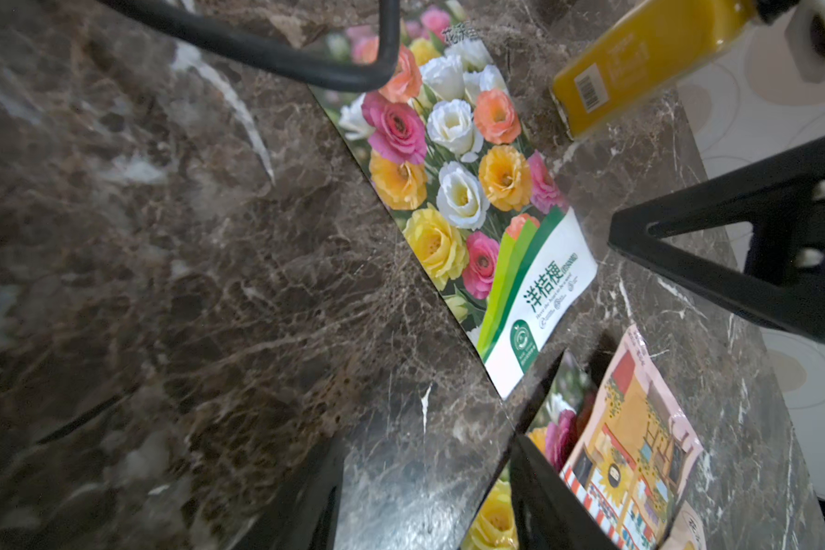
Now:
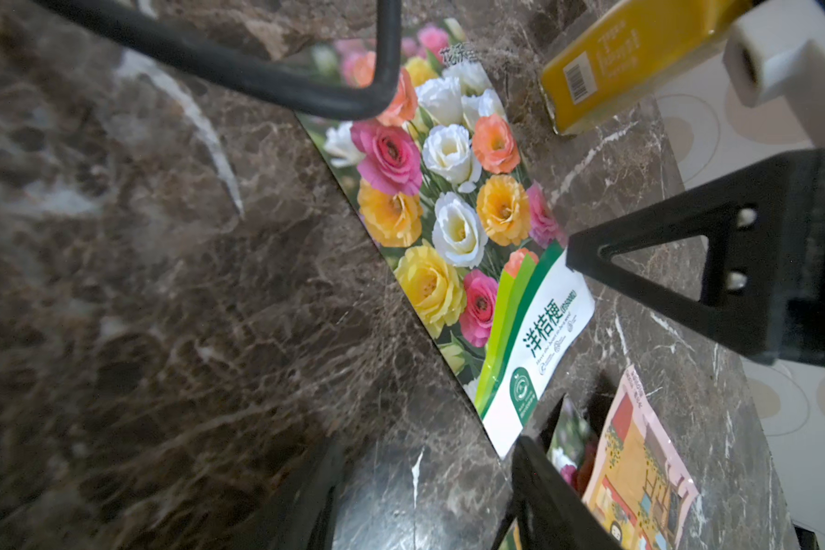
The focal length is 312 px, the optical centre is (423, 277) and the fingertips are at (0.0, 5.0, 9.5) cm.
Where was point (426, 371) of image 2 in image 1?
[432, 319]
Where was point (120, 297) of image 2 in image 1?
[184, 246]
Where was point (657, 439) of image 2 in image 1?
[660, 396]
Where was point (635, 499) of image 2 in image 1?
[635, 447]
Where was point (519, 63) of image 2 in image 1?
[521, 38]
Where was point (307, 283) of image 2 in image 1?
[328, 239]
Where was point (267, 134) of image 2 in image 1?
[291, 113]
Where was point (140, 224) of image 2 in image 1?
[195, 189]
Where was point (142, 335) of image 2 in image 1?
[201, 276]
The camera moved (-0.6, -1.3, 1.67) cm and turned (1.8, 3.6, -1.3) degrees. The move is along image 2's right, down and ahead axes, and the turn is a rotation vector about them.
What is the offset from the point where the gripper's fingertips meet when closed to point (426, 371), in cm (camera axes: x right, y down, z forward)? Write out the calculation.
Match in image 1: (432, 319)
Lens distortion: small
Without the rotation = (432, 319) rotated by (-1.8, -3.6, 1.3) degrees = (411, 329)
Parallax in y = 329 − 371 = -42 px
Pixels from centre = 329 − 277 = 52 px
Depth = (focal length × move down − pixels from centre × move ahead) / parallax = (312 × (-1.3) − 52 × 1.67) / (-42) = (-405.6 − 86.84) / (-42) = -492.44 / (-42) = 11.7 cm
Right of the camera ≈ 0.1 cm
Down from the camera ≈ 3.3 cm
From the fingertips = (right, down, depth) − fingertips = (0.1, 3.3, 11.7) − (0.0, 5.0, 9.5) = (0.1, -1.7, 2.2) cm
Would the fingertips close on that exact spot? no
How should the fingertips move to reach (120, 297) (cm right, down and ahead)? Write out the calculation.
Match in image 1: (184, 246)
Lens distortion: small
Without the rotation = (184, 246) rotated by (-1.8, -3.6, 1.3) degrees = (153, 249)
Parallax in y = 249 − 297 = -48 px
Pixels from centre = 249 − 277 = -28 px
Depth = (focal length × move down − pixels from centre × move ahead) / parallax = (312 × (-1.3) − (-28) × 1.67) / (-48) = (-405.6 − (-46.76)) / (-48) = -358.84 / (-48) = 7.5 cm
Right of the camera = (x − centre x) × depth / focal length = (120 − 423) × 7.5 / 312 = -7.3 cm
Down from the camera = (y − centre y) × depth / focal length = (297 − 277) × 7.5 / 312 = 0.5 cm
From the fingertips = (right, down, depth) − fingertips = (-7.3, 0.5, 7.5) − (0.0, 5.0, 9.5) = (-7.3, -4.5, -2.0) cm
Would the fingertips close on that exact spot? no
